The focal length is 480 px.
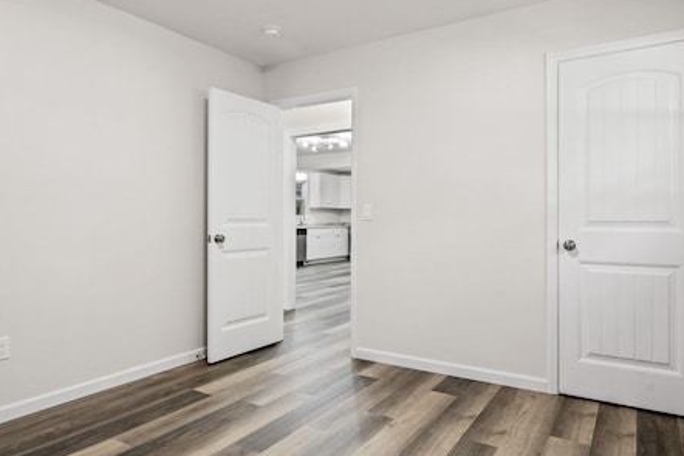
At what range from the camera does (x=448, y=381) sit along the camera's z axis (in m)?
3.20

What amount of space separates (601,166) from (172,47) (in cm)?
290

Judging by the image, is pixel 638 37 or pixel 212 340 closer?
pixel 638 37

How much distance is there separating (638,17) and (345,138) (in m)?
6.91

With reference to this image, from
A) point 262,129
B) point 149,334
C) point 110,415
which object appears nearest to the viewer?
point 110,415

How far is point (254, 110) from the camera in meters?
3.84

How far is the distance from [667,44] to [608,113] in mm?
436

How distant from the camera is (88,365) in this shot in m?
2.89

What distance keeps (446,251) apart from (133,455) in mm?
2176

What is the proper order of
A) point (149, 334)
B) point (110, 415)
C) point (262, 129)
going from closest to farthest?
point (110, 415)
point (149, 334)
point (262, 129)

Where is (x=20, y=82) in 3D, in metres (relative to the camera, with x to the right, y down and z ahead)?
(-1.71, -0.78, 2.53)

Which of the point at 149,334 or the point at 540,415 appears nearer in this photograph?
the point at 540,415

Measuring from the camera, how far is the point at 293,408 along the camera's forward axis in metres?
2.70

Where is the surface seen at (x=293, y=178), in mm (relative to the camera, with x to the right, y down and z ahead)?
(-559, -566, 5485)

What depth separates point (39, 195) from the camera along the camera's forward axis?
2.62 meters

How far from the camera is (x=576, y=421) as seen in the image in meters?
2.58

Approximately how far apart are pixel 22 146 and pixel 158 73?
3.51 feet

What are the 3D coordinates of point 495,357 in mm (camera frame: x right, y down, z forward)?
(984, 832, 3136)

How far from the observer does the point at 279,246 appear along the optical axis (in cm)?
415

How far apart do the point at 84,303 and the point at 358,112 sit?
227 centimetres

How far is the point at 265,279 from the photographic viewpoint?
396cm

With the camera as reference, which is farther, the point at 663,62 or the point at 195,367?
the point at 195,367

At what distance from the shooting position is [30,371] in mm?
2595
